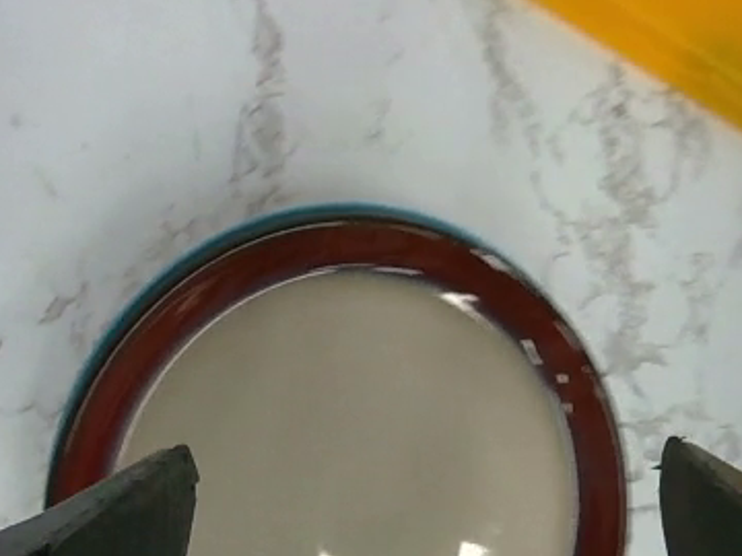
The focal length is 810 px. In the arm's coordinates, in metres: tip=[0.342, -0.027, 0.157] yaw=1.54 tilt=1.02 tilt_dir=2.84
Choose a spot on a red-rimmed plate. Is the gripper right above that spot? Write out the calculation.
Red-rimmed plate: at (390, 412)
Spot straight below the gripper: (265, 453)
Offset right in the image ~ 0.048 m
Offset up in the image ~ 0.014 m
Image right, in the arm's axes = (cos(yaw), sin(yaw)) = (cos(1.54), sin(1.54)) = (0.031, 1.000)
Image up, in the arm's axes = (-sin(yaw), cos(yaw)) = (-1.000, 0.031)
Move = offset right * image right + offset up * image up = 0.048 * (0.031, 1.000) + 0.014 * (-1.000, 0.031) = (-0.013, 0.048) m
Target = tip + move = (0.342, -0.027) + (-0.013, 0.048) = (0.329, 0.021) m
Length of the move = sqrt((-0.013)**2 + 0.048**2) = 0.050 m
Lined up (within 0.02 m)? 0.050 >= 0.02, so no
